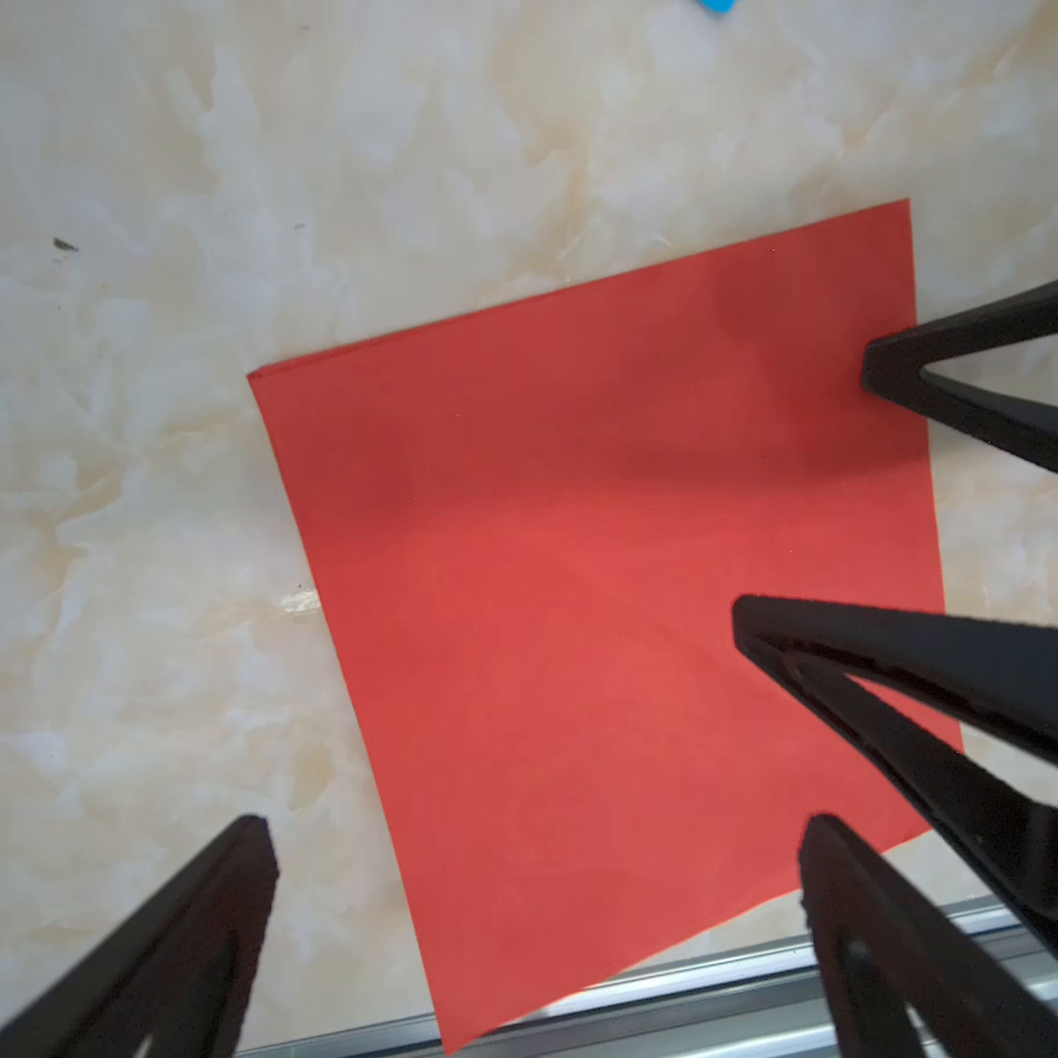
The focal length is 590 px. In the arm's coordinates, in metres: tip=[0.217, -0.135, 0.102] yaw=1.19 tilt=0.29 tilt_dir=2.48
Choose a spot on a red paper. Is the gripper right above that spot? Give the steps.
Red paper: at (610, 453)
Going straight down, the gripper lands at: (517, 630)
Offset right in the picture ≈ 0.028 m
Offset up in the picture ≈ 0.052 m
Picture right, in the arm's axes = (cos(yaw), sin(yaw)) = (cos(1.19), sin(1.19)) = (0.372, 0.928)
Picture up, in the arm's axes = (-sin(yaw), cos(yaw)) = (-0.928, 0.372)
Move = offset right × picture right + offset up × picture up = 0.028 × (0.372, 0.928) + 0.052 × (-0.928, 0.372) = (-0.038, 0.045) m
New position = tip + move = (0.217, -0.135) + (-0.038, 0.045) = (0.179, -0.090) m
Length of the move = √((-0.038)² + 0.045²) = 0.059 m
Lined up (within 0.02 m)? 0.059 ≥ 0.02, so no
